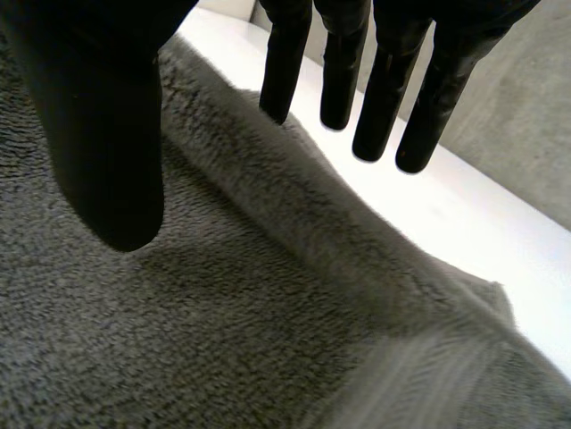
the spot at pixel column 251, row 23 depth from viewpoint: 81.7 centimeters
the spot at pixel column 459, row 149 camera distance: 54.0 centimeters
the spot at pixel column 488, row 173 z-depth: 51.4 centimeters
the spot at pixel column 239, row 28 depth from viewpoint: 73.1 centimeters
